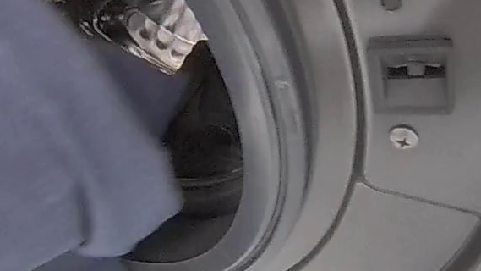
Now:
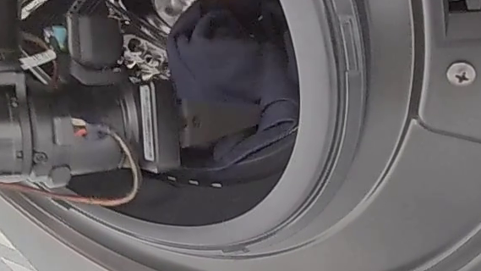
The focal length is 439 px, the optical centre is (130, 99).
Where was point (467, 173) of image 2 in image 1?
[414, 230]
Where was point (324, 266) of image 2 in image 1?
out of view
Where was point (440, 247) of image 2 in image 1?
out of view
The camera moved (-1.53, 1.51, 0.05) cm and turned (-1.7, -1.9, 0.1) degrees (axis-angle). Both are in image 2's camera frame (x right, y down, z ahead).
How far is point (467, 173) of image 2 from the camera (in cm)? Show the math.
Match in image 1: (414, 230)
Lens distortion: too large to triangulate
Estimated depth ≈ 12.6 cm
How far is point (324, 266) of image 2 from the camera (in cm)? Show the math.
Match in image 1: out of view, so can't triangulate
Estimated depth ≈ 20.8 cm
